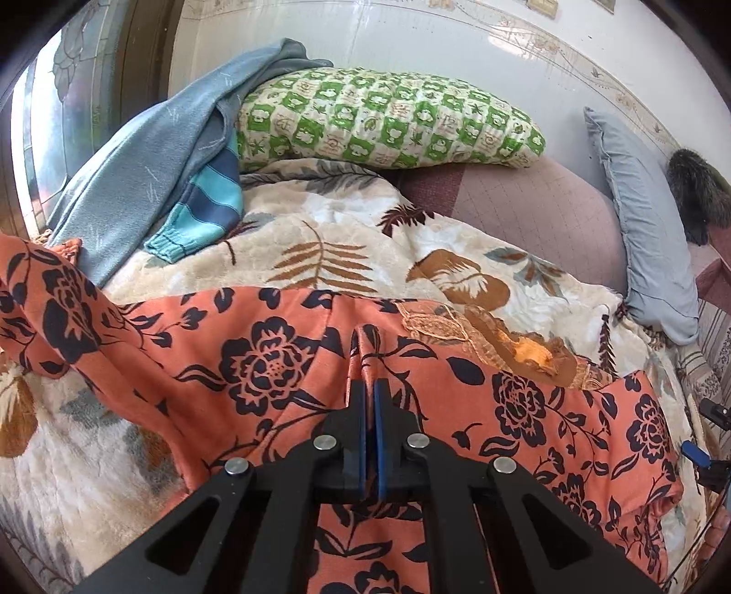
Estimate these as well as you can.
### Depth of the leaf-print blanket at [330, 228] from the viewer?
32.9 cm

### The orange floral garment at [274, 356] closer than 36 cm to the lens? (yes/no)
Yes

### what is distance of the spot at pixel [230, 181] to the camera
30.8 cm

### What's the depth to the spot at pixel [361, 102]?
32.5 cm

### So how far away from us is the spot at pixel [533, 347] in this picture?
25.5 cm

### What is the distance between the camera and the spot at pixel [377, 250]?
31.0 cm

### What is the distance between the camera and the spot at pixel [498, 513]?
4.9 cm

